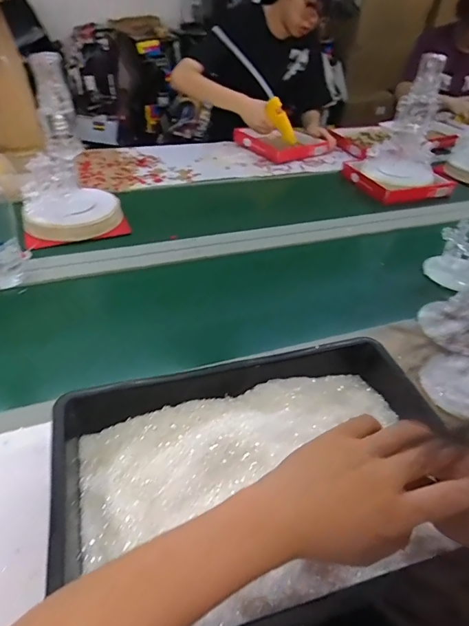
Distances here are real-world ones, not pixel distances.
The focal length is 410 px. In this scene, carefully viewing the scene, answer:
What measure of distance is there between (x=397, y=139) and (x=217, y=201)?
0.52 metres

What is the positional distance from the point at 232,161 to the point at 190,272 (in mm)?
581

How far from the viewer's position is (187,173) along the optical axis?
4.096 ft

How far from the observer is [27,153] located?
1213 millimetres

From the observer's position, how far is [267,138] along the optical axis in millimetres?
1359

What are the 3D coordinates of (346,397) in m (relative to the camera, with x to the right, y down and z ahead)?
(0.146, 0.109, 0.533)

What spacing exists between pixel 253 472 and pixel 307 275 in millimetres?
547

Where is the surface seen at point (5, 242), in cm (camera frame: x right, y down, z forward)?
(-40.8, -12.5, 73.2)

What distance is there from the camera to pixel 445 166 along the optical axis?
1210 mm

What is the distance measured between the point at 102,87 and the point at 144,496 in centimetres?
270.2

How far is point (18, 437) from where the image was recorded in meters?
0.51

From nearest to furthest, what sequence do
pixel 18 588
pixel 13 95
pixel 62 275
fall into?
1. pixel 18 588
2. pixel 62 275
3. pixel 13 95

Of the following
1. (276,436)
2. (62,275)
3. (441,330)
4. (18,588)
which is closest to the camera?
(18,588)

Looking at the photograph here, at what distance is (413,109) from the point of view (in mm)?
1016

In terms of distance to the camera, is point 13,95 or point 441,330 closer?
point 441,330

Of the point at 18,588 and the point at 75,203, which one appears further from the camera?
the point at 75,203

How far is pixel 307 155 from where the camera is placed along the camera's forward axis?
53.89 inches

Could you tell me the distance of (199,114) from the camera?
253.7 centimetres

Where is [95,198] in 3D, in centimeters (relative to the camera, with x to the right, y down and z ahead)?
(-34.1, -28.0, 100.7)

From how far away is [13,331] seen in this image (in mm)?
848

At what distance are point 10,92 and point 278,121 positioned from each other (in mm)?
785

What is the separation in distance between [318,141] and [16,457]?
4.259 feet

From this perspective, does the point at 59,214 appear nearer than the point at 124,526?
No
